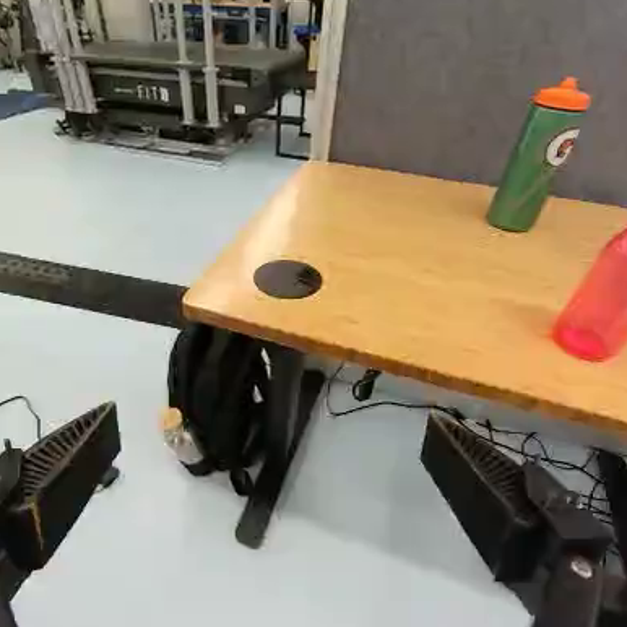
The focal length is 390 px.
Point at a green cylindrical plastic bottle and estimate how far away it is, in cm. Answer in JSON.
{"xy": [549, 135], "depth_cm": 55.8}
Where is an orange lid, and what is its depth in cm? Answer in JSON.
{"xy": [559, 96], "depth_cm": 53.5}
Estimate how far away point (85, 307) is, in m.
1.58
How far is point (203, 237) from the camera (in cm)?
206.1
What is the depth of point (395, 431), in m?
1.17
